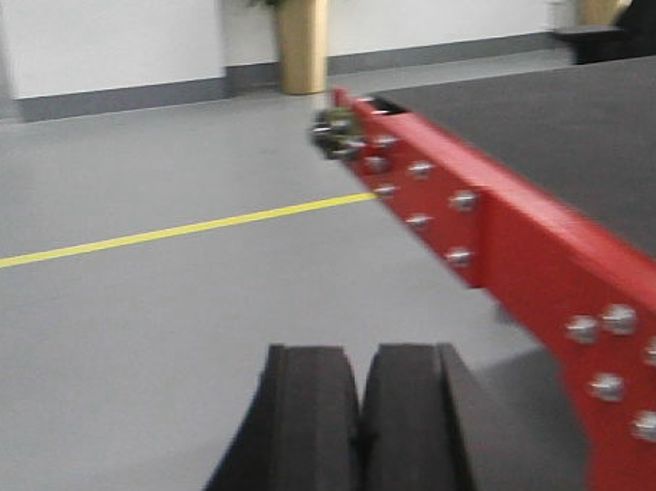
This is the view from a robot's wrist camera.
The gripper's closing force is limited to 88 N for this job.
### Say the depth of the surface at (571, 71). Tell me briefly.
I'd say 3 feet.

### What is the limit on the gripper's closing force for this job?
The closing force is limited to 88 N.

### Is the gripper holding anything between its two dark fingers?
No, it is empty.

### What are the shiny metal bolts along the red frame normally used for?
They are normally used to fasten parts together.

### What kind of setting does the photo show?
It shows an indoor space with a smooth grey floor and white walls.

